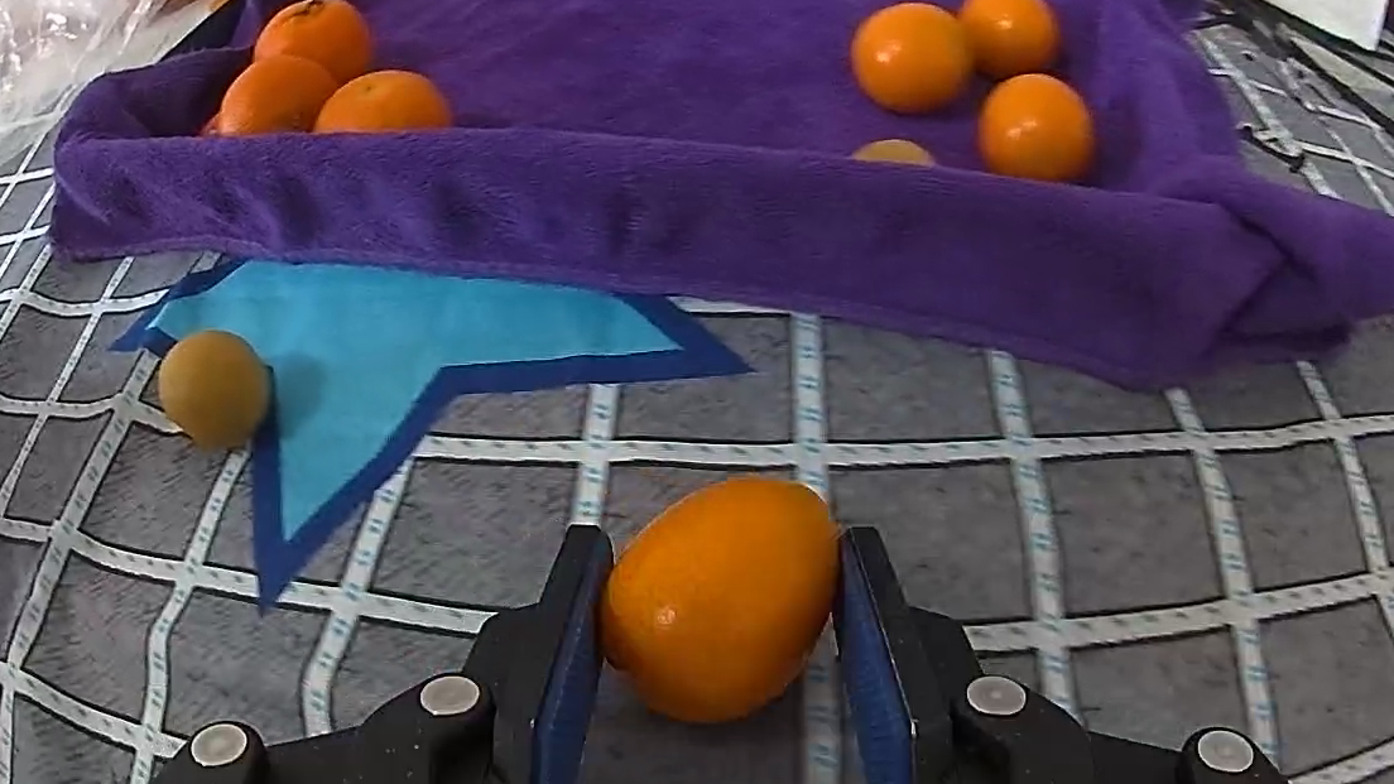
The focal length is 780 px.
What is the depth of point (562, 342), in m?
0.17
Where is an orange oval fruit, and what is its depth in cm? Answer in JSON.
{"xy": [717, 605], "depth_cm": 9.9}
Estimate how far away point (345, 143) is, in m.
0.16
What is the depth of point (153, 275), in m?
0.19
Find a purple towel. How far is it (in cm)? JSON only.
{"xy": [633, 47], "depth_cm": 24.0}
